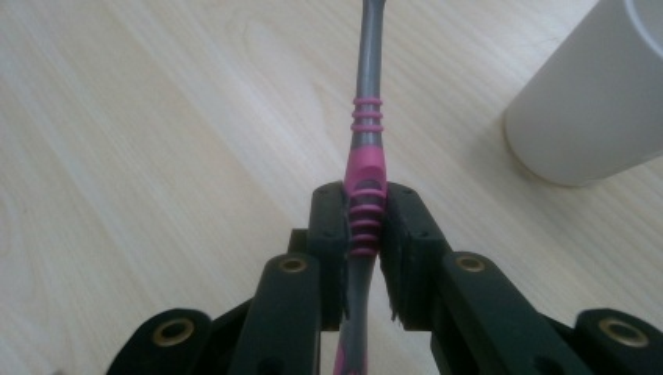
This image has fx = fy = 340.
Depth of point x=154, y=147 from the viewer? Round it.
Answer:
8 inches
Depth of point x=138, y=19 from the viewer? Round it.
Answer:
9 inches
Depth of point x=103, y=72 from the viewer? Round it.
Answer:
9 inches
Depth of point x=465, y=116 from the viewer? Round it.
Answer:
9 inches
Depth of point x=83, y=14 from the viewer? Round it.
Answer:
9 inches
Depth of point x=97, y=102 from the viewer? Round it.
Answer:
8 inches
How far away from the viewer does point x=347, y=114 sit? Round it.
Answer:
9 inches
